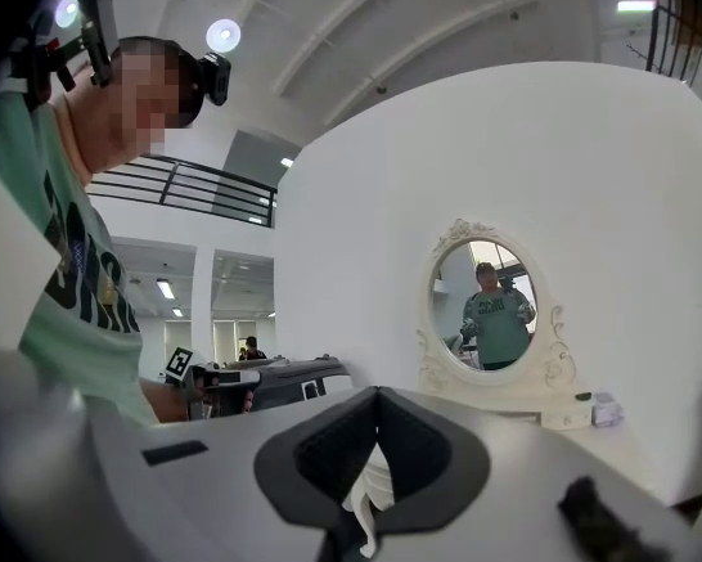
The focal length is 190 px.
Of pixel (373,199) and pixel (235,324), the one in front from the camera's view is pixel (373,199).
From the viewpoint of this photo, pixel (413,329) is 0.90 meters away.
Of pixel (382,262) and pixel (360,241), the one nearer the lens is pixel (382,262).
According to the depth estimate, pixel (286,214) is 2.47 meters from the camera.
